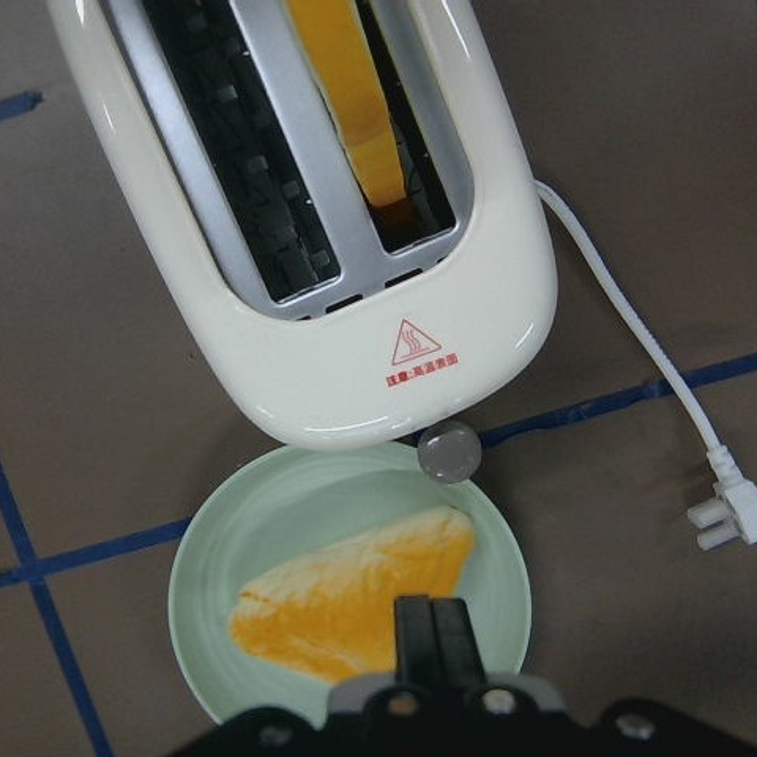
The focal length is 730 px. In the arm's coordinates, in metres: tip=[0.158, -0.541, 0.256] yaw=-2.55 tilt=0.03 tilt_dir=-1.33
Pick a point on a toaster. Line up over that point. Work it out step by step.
Toaster: pixel (341, 316)
Where the gripper would land: (394, 451)
Gap right in the picture ≈ -0.021 m
Gap up in the picture ≈ 0.072 m
Picture right, in the arm's axes = (cos(yaw), sin(yaw)) = (cos(-2.55), sin(-2.55)) = (-0.830, -0.558)
Picture up, in the arm's axes = (-sin(yaw), cos(yaw)) = (0.558, -0.830)
Move = gap right × picture right + gap up × picture up = -0.021 × (-0.830, -0.558) + 0.072 × (0.558, -0.830) = (0.058, -0.048) m
New position = tip + move = (0.158, -0.541) + (0.058, -0.048) = (0.216, -0.589) m
Distance to move = √(0.058² + (-0.048)²) = 0.075 m
Lined up to begin with (within 0.02 m)? 0.075 ≥ 0.02, so no
